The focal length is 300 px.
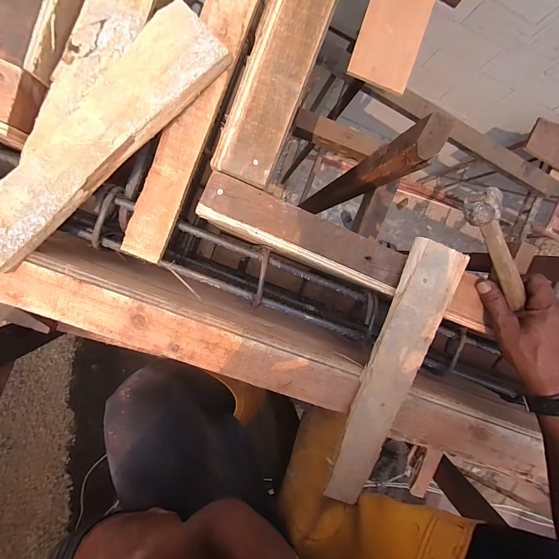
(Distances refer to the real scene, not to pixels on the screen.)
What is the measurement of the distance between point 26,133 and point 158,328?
0.260m

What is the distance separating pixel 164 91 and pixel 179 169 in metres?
0.081

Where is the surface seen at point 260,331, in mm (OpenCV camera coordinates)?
(-23, 64, 368)

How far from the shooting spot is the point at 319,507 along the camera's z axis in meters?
0.414

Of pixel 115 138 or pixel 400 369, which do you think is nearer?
pixel 115 138

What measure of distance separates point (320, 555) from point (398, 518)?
12.4 centimetres

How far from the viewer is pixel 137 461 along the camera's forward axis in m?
0.296

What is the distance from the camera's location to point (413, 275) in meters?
0.361

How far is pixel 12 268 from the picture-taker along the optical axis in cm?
32.0

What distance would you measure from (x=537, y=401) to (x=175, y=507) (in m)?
0.398

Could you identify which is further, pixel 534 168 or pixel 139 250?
pixel 534 168

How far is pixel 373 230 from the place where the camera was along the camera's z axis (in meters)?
0.778

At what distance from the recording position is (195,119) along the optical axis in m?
0.355

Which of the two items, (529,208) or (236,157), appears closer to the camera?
(236,157)

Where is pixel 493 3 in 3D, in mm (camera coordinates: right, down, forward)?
(1085, -1402, 1509)

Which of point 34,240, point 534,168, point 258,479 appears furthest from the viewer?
point 534,168

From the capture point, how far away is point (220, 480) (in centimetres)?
32.6

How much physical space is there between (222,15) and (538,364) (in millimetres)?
534

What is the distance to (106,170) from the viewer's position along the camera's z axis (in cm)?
32.8

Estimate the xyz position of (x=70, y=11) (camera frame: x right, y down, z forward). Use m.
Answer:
(-0.225, -0.289, 0.320)

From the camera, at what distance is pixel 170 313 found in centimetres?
35.0

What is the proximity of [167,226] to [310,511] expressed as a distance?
432 mm

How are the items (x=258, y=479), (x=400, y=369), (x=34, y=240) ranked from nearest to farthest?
(x=34, y=240) → (x=400, y=369) → (x=258, y=479)
